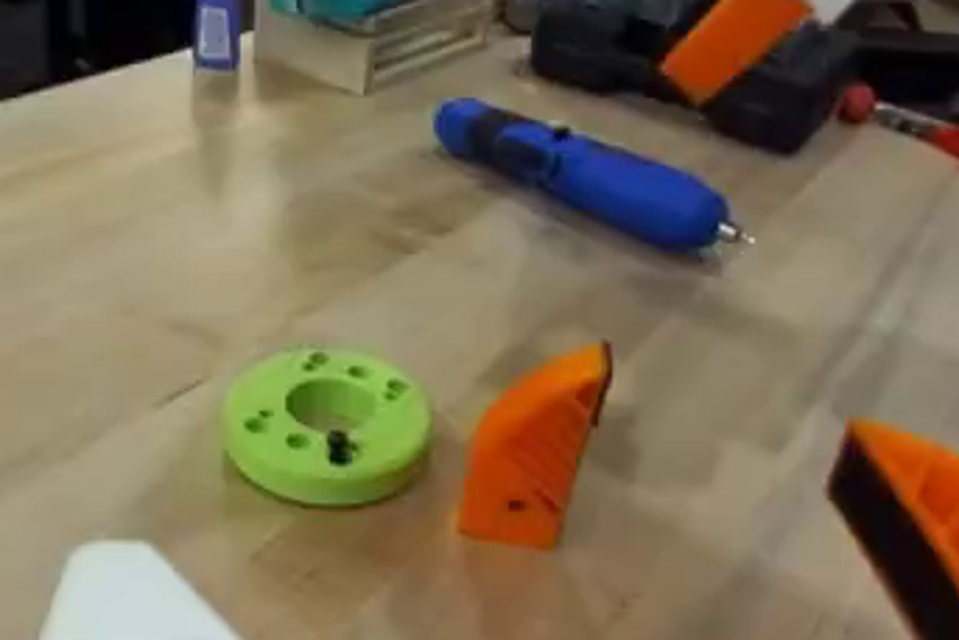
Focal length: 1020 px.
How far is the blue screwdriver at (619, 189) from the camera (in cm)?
66.1
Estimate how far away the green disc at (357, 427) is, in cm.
42.0
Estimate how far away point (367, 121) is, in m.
0.736
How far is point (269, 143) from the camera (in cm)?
68.6
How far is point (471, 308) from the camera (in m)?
0.547
